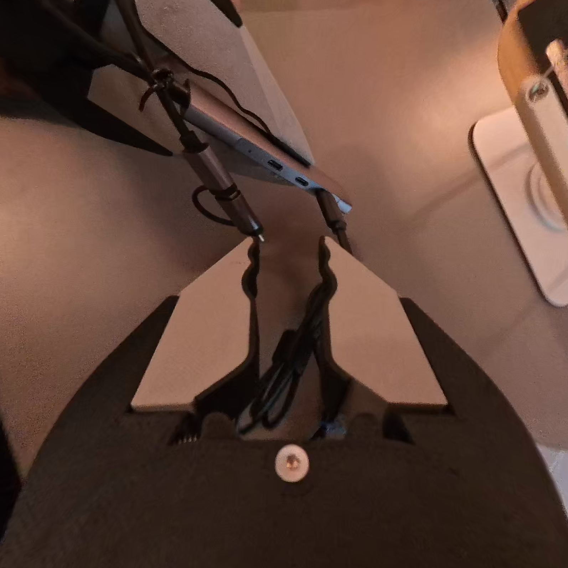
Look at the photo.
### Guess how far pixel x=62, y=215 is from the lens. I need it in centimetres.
19.1 centimetres

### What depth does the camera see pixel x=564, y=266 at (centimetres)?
32.0 centimetres

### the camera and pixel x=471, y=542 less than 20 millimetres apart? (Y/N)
N

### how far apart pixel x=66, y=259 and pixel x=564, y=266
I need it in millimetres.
480 millimetres

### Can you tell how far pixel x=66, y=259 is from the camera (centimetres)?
19.0 centimetres

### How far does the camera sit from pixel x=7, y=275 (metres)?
0.181 metres

